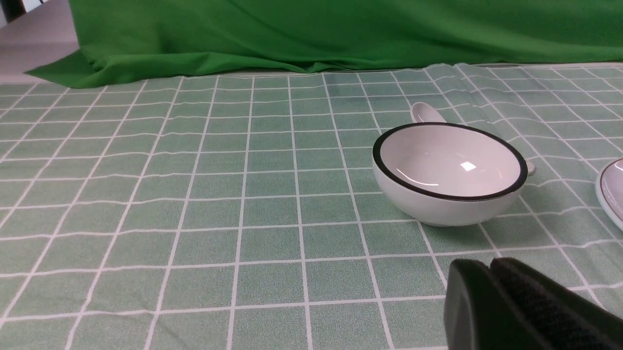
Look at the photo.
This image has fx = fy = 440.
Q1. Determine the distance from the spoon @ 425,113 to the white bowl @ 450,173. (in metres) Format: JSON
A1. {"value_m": 0.120}

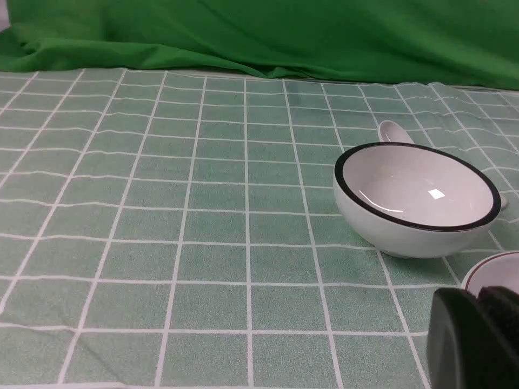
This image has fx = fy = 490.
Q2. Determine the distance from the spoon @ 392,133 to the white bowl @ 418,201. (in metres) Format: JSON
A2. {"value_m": 0.125}

